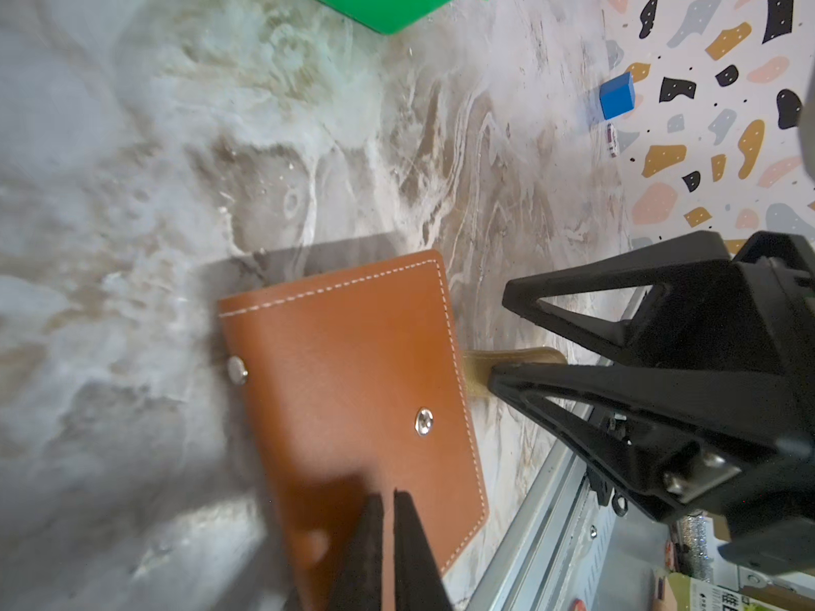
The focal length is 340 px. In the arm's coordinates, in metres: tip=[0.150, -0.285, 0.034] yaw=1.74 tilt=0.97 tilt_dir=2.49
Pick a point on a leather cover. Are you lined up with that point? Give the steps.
Leather cover: pixel (344, 342)
Where the gripper would land if lowered vertically: (338, 492)
Error right in the image ≈ -0.013 m
Error up in the image ≈ 0.044 m
Image right, in the arm's axes = (cos(yaw), sin(yaw)) = (cos(1.74), sin(1.74)) = (-0.168, 0.986)
Image up, in the arm's axes = (-sin(yaw), cos(yaw)) = (-0.986, -0.168)
Move = error right * image right + error up * image up = -0.013 * (-0.168, 0.986) + 0.044 * (-0.986, -0.168) = (-0.041, -0.020) m
Target = tip + move = (0.150, -0.285) + (-0.041, -0.020) = (0.109, -0.305) m
Distance to move = sqrt((-0.041)^2 + (-0.020)^2) = 0.046 m
Lined up (within 0.02 m)? 0.046 >= 0.02, so no
